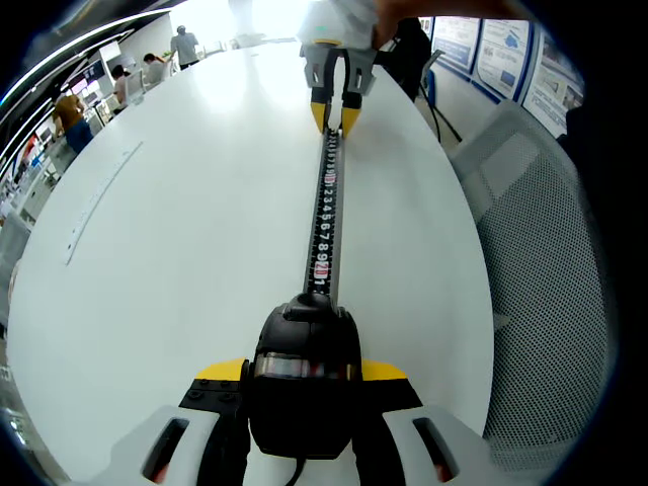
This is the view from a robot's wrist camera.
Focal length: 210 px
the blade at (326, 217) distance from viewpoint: 19.7cm.
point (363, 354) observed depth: 14.5cm.
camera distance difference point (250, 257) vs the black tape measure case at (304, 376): 11.4cm.
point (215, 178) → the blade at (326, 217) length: 15.0cm.
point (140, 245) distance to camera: 19.5cm.
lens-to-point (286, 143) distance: 26.0cm.
